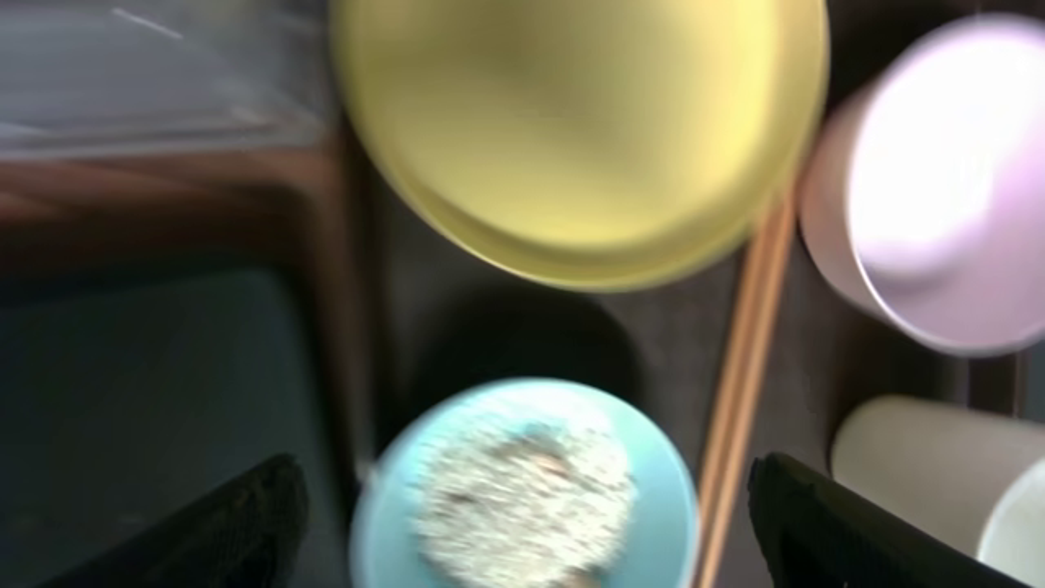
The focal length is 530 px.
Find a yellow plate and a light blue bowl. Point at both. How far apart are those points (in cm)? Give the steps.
Yellow plate: at (585, 128), depth ≈ 22.2 cm
Light blue bowl: at (647, 562), depth ≈ 22.3 cm
Gap in the image plane ≈ 18.5 cm
Depth gap = 22.3 - 22.2 = 0.1 cm
Straight-line distance = √(gap in the image plane² + depth gap²) = √(18.5² + 0.1²) = 18.5 cm
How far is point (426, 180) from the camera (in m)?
0.208
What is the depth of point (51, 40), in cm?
19.0
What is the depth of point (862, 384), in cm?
25.1
